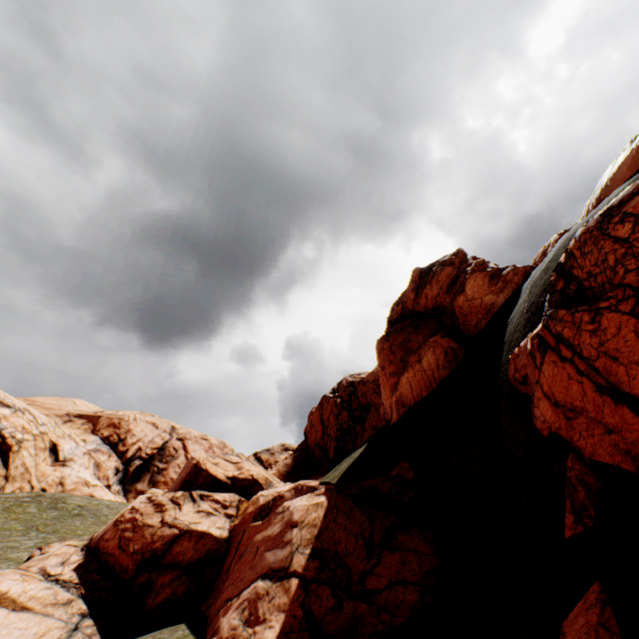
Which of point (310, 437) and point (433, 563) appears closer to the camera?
point (433, 563)

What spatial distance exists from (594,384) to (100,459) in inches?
2356

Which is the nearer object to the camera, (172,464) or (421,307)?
(421,307)

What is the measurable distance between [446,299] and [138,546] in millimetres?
20585

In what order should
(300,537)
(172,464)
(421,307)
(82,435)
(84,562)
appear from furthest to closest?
(172,464)
(82,435)
(421,307)
(84,562)
(300,537)

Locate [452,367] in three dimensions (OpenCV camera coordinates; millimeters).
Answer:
(7940, 2884, 19031)

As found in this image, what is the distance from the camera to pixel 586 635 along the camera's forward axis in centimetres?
461

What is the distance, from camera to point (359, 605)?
313 inches

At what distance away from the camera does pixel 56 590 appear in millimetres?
11695

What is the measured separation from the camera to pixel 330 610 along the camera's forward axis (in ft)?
26.3

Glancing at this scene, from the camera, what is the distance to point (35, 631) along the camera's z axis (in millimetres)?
10117

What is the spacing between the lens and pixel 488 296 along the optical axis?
17172 mm

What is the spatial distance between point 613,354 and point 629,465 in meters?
2.01

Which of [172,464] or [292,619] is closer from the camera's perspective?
[292,619]

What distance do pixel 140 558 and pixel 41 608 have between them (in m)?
3.02

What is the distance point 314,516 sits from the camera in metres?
10.8

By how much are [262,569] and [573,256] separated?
1195cm

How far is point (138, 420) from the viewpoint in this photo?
56.2 metres

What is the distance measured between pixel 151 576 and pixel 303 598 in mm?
7989

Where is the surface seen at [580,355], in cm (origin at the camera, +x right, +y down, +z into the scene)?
(493, 69, 603)

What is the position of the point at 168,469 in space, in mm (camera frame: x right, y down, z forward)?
(-26764, 26587, 56531)

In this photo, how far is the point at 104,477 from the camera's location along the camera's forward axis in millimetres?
46594

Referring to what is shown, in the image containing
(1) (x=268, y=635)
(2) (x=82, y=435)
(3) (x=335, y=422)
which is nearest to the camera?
(1) (x=268, y=635)
